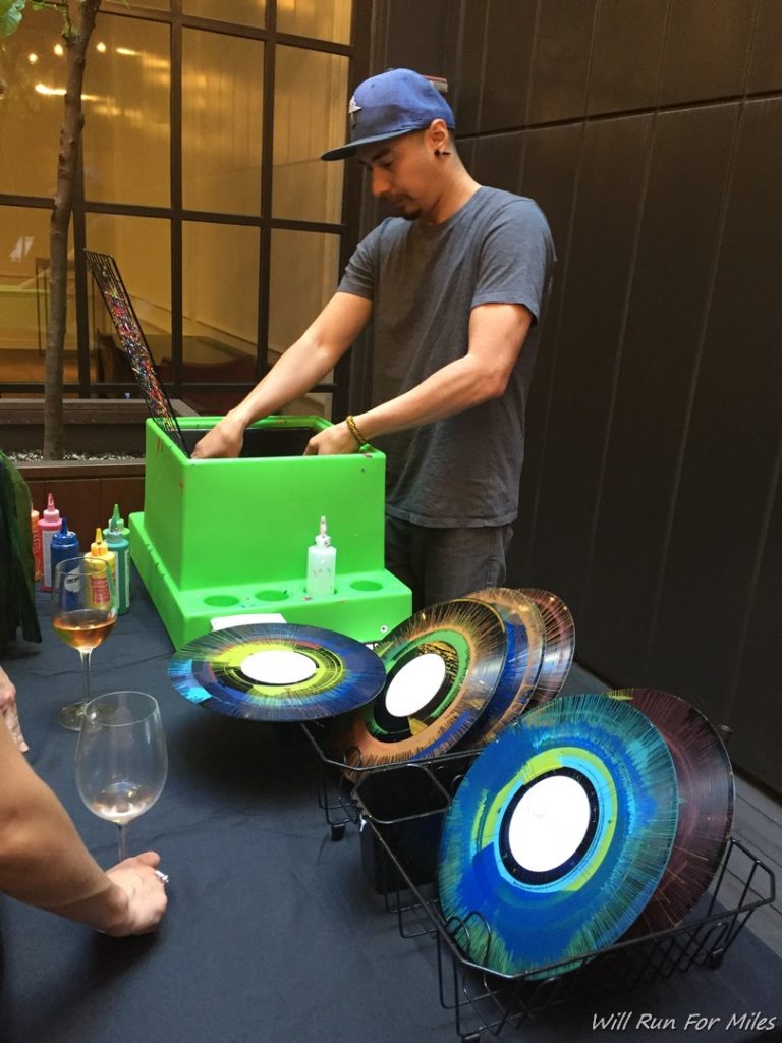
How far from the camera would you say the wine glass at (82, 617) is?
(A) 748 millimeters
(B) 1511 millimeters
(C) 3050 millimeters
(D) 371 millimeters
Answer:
(B) 1511 millimeters
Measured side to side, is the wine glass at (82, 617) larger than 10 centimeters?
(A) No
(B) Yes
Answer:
(A) No
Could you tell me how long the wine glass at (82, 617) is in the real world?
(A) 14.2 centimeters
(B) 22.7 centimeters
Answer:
(B) 22.7 centimeters
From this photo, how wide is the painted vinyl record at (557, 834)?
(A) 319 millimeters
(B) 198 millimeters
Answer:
(A) 319 millimeters
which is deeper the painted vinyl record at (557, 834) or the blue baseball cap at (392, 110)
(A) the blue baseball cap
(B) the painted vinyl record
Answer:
(A) the blue baseball cap
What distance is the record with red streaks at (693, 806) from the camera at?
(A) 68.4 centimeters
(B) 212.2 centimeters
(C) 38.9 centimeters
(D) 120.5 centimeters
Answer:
(D) 120.5 centimeters
